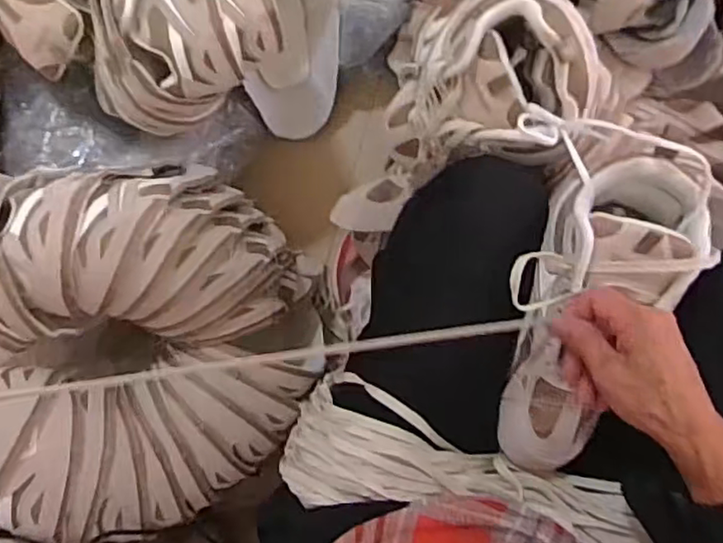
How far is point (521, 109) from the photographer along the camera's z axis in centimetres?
49.6

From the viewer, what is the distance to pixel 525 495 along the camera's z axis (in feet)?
1.67

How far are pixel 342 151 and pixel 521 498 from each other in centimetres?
58.1

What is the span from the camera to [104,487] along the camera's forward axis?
62.3 centimetres

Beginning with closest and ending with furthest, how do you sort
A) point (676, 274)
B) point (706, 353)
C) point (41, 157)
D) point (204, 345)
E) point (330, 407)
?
point (676, 274), point (330, 407), point (706, 353), point (204, 345), point (41, 157)

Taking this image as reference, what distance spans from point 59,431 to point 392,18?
0.63 meters

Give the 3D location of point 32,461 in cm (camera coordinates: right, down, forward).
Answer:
(-30.4, 17.5, 58.2)

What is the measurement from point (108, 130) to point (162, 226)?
0.23 meters

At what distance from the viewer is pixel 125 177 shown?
25.73 inches

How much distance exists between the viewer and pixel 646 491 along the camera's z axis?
43.7 cm

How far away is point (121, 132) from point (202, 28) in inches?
8.56

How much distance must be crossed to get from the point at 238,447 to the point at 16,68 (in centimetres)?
55.0

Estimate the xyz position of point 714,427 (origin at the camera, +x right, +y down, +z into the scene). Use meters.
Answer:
(0.216, 0.096, 0.388)

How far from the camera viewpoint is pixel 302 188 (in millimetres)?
924

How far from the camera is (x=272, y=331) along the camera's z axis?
2.738ft

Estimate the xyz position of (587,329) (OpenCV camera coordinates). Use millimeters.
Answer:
(151, 39, 423)

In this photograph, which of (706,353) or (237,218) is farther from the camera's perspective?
(237,218)

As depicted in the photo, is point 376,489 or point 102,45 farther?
point 102,45

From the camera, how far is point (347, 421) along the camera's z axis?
0.52 metres

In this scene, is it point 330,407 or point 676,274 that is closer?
point 676,274

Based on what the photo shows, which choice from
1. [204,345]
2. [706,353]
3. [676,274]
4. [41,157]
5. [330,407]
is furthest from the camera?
[41,157]

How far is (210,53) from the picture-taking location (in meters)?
0.66

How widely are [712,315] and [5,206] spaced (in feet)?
2.20
